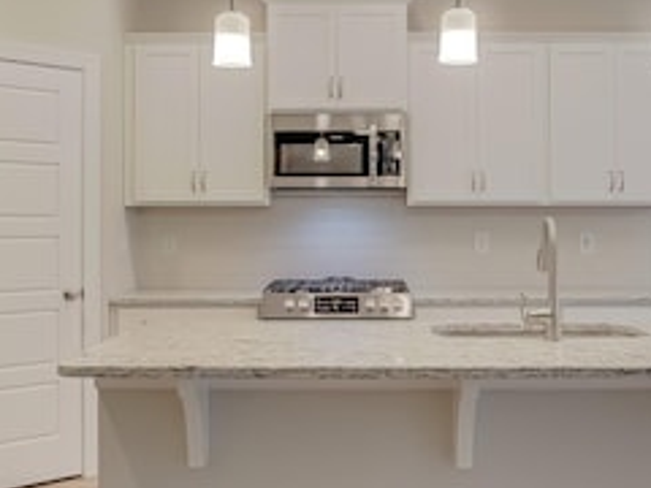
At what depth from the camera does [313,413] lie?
108 inches

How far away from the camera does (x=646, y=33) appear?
4770mm

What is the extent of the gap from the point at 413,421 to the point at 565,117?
2566 mm

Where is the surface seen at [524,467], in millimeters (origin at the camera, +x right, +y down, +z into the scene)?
(598, 663, 2698)

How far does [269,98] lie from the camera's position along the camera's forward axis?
4.80 m

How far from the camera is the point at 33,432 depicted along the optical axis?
453cm

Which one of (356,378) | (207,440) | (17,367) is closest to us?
(356,378)

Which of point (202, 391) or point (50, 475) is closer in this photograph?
point (202, 391)

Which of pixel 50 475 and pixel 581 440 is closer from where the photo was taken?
pixel 581 440

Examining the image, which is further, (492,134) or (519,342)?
(492,134)

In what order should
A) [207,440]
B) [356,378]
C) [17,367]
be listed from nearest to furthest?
[356,378] < [207,440] < [17,367]

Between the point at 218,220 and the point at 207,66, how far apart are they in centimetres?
87

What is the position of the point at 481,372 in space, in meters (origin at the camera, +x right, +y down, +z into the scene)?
(0.40, 0.32, 2.29)

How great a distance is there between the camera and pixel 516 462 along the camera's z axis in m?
2.70

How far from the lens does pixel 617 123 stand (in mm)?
4725

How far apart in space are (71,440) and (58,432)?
89mm

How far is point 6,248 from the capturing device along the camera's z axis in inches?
173

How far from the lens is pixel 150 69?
4904 mm

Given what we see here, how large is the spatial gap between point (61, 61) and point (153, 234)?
44.9 inches

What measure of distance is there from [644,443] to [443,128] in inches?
97.3

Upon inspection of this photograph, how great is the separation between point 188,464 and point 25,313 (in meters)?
2.01

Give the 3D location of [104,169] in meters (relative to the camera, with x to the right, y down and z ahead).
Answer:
(-1.11, -0.39, 4.74)

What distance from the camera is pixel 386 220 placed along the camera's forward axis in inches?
201
